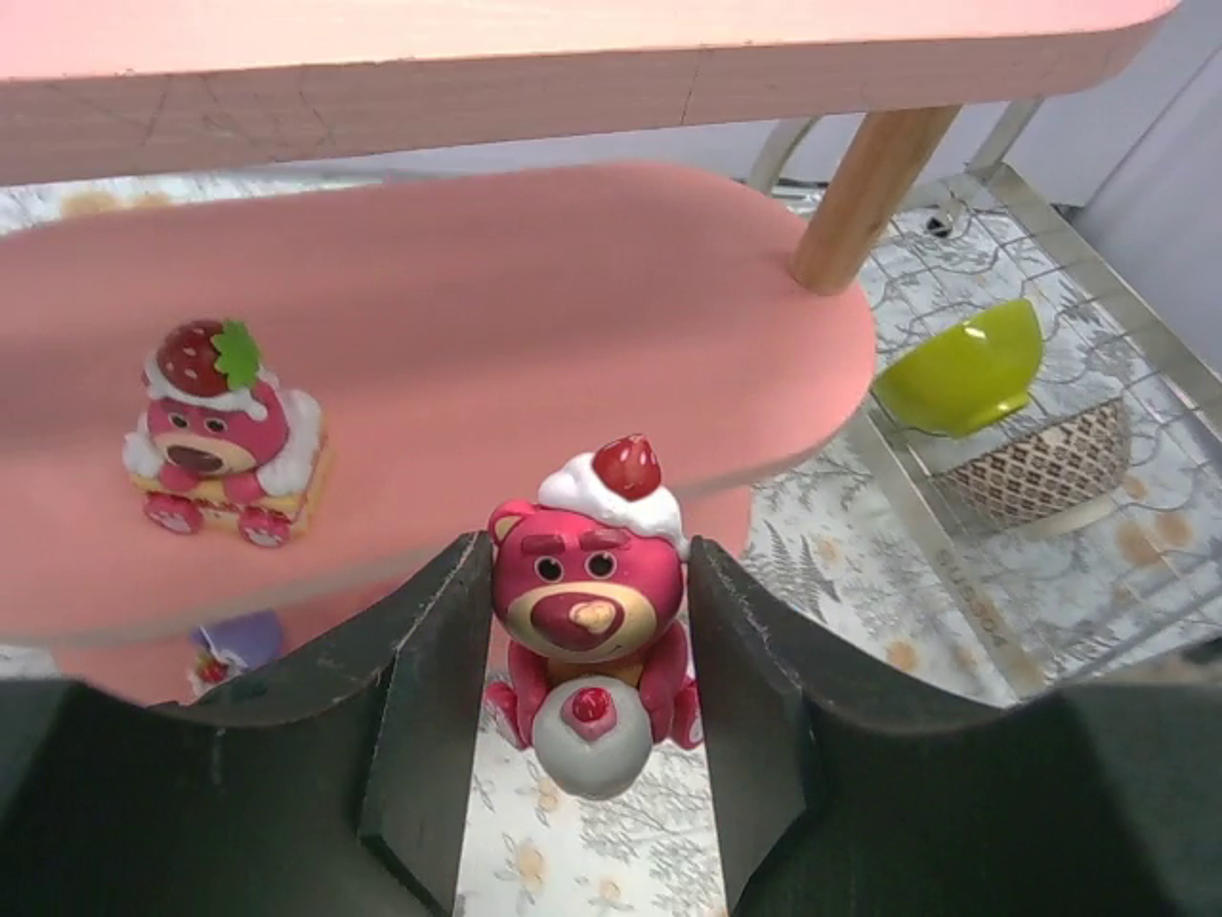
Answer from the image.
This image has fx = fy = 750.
### With the strawberry at column 625, row 463 in the right hand and the strawberry-hatted pink toy at column 226, row 447 in the left, each pinched across its width, which hand has the larger gap between its fingers, right arm or left arm?
[a] right arm [b] left arm
[b] left arm

### Suppose someone insists the strawberry-hatted pink toy at column 226, row 447 is not farther from the camera than the glossy pink plastic bear figurine at column 587, row 574. Are they wrong or right?
[a] wrong [b] right
[a] wrong

### Suppose someone insists the strawberry at column 625, row 463 is not farther from the camera than the strawberry-hatted pink toy at column 226, row 447. Are they wrong or right?
[a] right [b] wrong
[a] right

### If you traced a finger across the picture starting from its right side, would it hit the strawberry-hatted pink toy at column 226, row 447 after the glossy pink plastic bear figurine at column 587, row 574?
[a] no [b] yes
[b] yes

### If a robot asked for the leftmost of the strawberry-hatted pink toy at column 226, row 447 and the glossy pink plastic bear figurine at column 587, row 574 picked the strawberry-hatted pink toy at column 226, row 447, did it make a mistake?
[a] yes [b] no
[b] no

### If the strawberry-hatted pink toy at column 226, row 447 were tagged 'small' and the strawberry at column 625, row 463 tagged 'large', would the tags be wrong?
[a] yes [b] no
[a] yes

